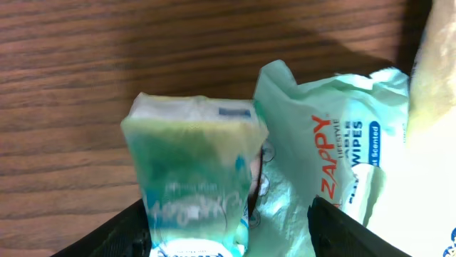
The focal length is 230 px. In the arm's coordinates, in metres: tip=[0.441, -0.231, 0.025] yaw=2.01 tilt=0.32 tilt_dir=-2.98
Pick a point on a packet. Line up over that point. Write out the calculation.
Packet: at (336, 116)
Spot straight below the gripper: (227, 211)
Gap right in the picture ≈ 0.042 m
Gap up in the picture ≈ 0.039 m
Picture right, in the arm's axes = (cos(yaw), sin(yaw)) = (cos(2.01), sin(2.01)) = (-0.425, 0.905)
Picture up, in the arm's axes = (-sin(yaw), cos(yaw)) = (-0.905, -0.425)
Move = gap right × picture right + gap up × picture up = 0.042 × (-0.425, 0.905) + 0.039 × (-0.905, -0.425) = (-0.053, 0.021) m
Goal = tip + move = (0.441, -0.231) + (-0.053, 0.021) = (0.388, -0.210) m
Distance to move = √((-0.053)² + 0.021²) = 0.057 m
Lined up to begin with (within 0.02 m)? 0.057 ≥ 0.02, so no
